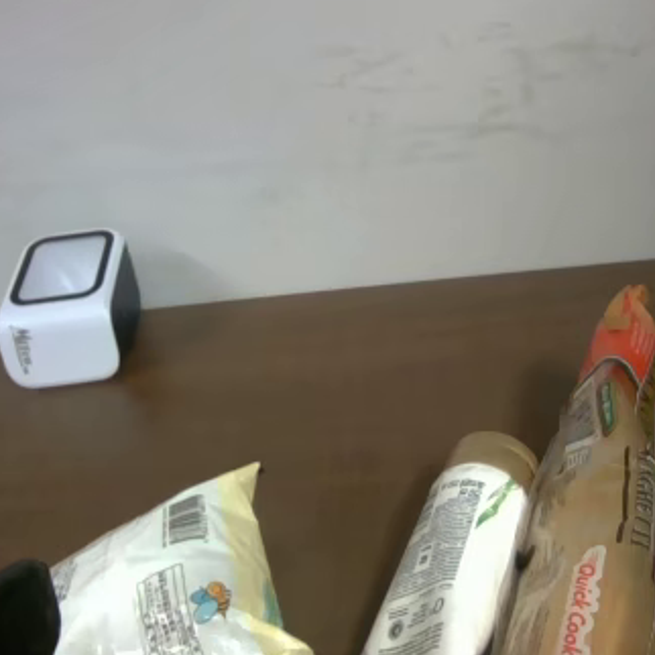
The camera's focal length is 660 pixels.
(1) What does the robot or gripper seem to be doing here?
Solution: Possibly picking up or sorting items on a table
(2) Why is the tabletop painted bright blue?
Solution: The tabletop isn't blue; it's dark brown.
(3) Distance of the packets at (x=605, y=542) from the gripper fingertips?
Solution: about 173 mm
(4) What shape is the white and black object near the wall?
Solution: Boxy with rounded corners
